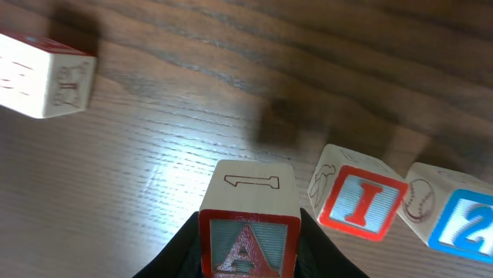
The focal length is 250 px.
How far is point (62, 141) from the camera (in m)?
0.144
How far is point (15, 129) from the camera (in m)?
0.145
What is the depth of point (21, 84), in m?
0.104
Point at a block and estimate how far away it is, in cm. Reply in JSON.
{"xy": [249, 213], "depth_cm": 7.1}
